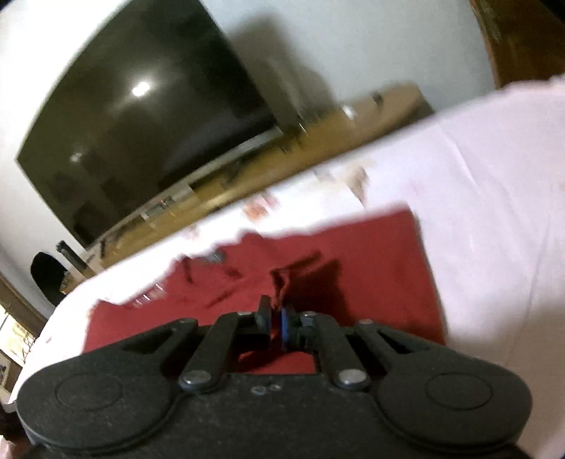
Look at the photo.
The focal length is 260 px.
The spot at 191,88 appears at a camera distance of 71 centimeters.
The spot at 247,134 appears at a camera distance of 82 centimeters.
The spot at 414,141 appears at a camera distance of 33 centimeters.
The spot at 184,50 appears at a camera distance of 62 centimeters.
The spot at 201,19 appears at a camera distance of 56 centimeters.
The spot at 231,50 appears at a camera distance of 63 centimeters.
